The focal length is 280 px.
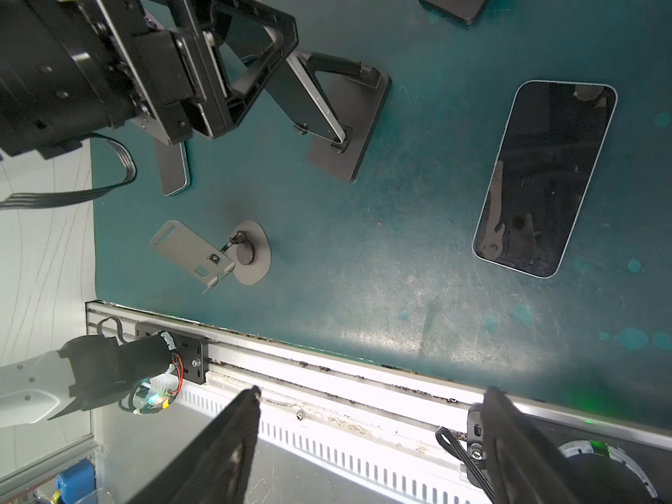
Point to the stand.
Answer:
(345, 126)

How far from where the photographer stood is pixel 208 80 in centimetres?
14.6

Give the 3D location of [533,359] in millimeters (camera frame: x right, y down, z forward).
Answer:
(174, 89, 232)

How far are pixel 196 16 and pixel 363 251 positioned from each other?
0.232 metres

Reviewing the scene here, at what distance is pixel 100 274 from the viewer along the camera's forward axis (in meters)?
0.679

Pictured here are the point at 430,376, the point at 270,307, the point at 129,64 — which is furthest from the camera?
the point at 270,307

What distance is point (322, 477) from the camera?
368mm

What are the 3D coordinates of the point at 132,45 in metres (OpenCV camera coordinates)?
(-0.086, -0.083, 0.130)

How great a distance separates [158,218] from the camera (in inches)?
21.42

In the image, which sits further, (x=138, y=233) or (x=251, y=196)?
(x=138, y=233)

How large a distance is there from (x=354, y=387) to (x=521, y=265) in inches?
8.75

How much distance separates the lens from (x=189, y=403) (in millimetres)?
519

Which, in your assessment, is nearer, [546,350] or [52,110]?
[52,110]

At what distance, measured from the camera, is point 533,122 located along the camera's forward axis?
0.712ft

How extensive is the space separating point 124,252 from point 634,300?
77.1cm

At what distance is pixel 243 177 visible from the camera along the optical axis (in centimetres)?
42.0

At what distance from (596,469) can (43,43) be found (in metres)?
0.404

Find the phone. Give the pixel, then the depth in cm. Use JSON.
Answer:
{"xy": [315, 104], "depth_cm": 23.2}

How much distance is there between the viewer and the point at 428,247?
10.98 inches
